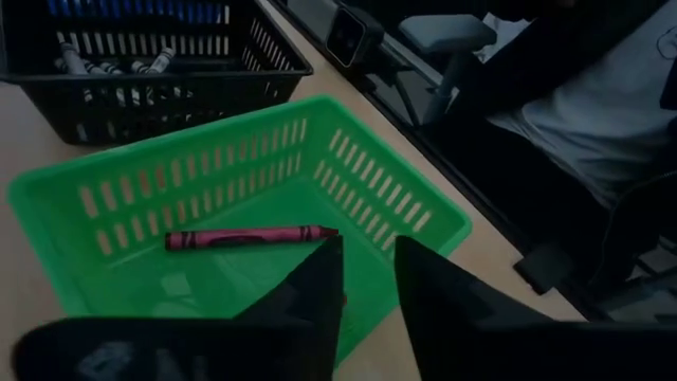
A gripper heading camera-left to come level with the dark red crayon halts here. Which error is this, overshot or stopped short?
Stopped short.
Is a left pan the correct fix for the green tray at [212, 181] being off-centre?
Yes.
If I nudge the dark red crayon horizontally to decrease its separation from the gripper, does it move right or left?
Right.
